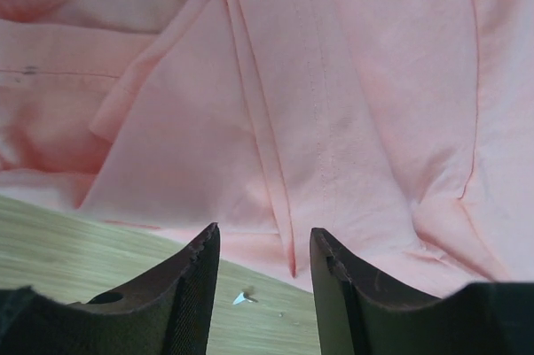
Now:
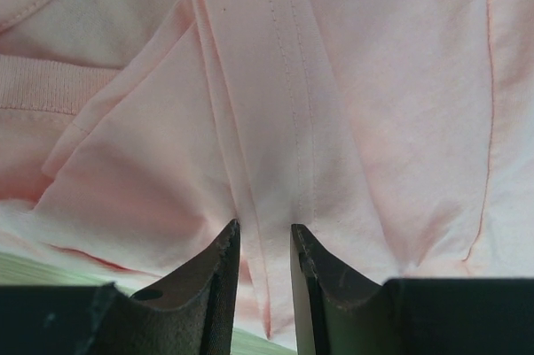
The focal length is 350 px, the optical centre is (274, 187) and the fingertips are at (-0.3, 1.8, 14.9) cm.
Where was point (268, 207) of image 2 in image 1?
[290, 156]
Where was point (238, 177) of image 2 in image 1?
[262, 127]
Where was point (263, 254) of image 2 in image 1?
[288, 201]
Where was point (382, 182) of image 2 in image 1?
[386, 127]
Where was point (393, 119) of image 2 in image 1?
[391, 68]
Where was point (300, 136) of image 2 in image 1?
[315, 84]
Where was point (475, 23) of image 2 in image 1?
out of view
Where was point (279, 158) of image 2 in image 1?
[297, 106]
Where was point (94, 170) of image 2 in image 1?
[138, 125]
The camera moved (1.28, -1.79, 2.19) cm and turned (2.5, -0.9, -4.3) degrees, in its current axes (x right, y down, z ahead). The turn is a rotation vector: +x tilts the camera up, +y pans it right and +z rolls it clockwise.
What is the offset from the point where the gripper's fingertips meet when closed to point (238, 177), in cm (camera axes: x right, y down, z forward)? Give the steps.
Same point in image 1: (262, 127)
Lens distortion: small
Without the rotation = (262, 127) rotated by (-2.5, 0.9, 4.3) degrees = (271, 142)
Disparity in y = 142 - 177 = -35 px
Pixels from centre = 142 - 187 = -45 px
Depth = (focal length * move down - pixels from centre * move ahead) / disparity = (350 * (-1.79) - (-45) * 2.19) / (-35) = (-626.5 - (-98.55)) / (-35) = -527.95 / (-35) = 15.1 cm
Right of the camera = (x - centre x) * depth / focal length = (238 - 274) * 15.1 / 350 = -1.6 cm
Down from the camera = (y - centre y) * depth / focal length = (177 - 187) * 15.1 / 350 = -0.4 cm
From the fingertips = (right, down, depth) - fingertips = (-1.6, -0.4, 15.1) - (-0.3, 1.8, 14.9) = (-1.3, -2.2, 0.2) cm
Between the fingers? no
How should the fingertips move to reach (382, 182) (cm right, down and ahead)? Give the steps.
Same point in image 1: (386, 127)
Lens distortion: small
Without the rotation = (386, 127) rotated by (-2.5, 0.9, 4.3) degrees = (395, 151)
Disparity in y = 151 - 182 = -31 px
Pixels from centre = 151 - 187 = -36 px
Depth = (focal length * move down - pixels from centre * move ahead) / disparity = (350 * (-1.79) - (-36) * 2.19) / (-31) = (-626.5 - (-78.84)) / (-31) = -547.66 / (-31) = 17.7 cm
Right of the camera = (x - centre x) * depth / focal length = (382 - 274) * 17.7 / 350 = 5.5 cm
Down from the camera = (y - centre y) * depth / focal length = (182 - 187) * 17.7 / 350 = -0.3 cm
From the fingertips = (right, down, depth) - fingertips = (5.5, -0.3, 17.7) - (-0.3, 1.8, 14.9) = (5.8, -2.1, 2.8) cm
Between the fingers? no
